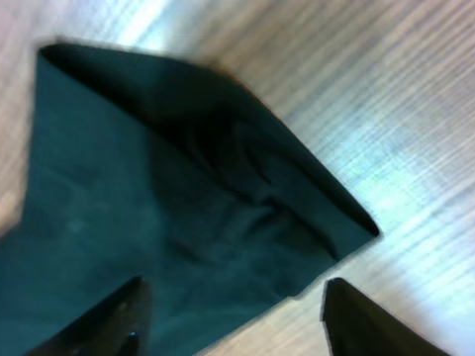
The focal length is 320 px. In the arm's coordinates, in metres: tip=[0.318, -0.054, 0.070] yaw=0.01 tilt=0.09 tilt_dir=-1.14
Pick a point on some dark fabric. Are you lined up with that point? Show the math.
Dark fabric: at (183, 197)
Going straight down, the gripper lands at: (232, 176)
Error right in the picture: about -0.025 m
Error up in the picture: about -0.013 m
Picture right, in the arm's axes = (cos(yaw), sin(yaw)) = (cos(0.01), sin(0.01)) = (1.000, 0.010)
Picture up, in the arm's axes = (-sin(yaw), cos(yaw)) = (-0.010, 1.000)
Move = error right * picture right + error up * picture up = -0.025 * (1.000, 0.010) + (-0.013) * (-0.010, 1.000) = (-0.025, -0.013) m
Target = tip + move = (0.318, -0.054) + (-0.025, -0.013) = (0.293, -0.067) m
Distance to move = sqrt((-0.025)^2 + (-0.013)^2) = 0.028 m
Lined up (within 0.02 m)? 0.028 >= 0.02, so no
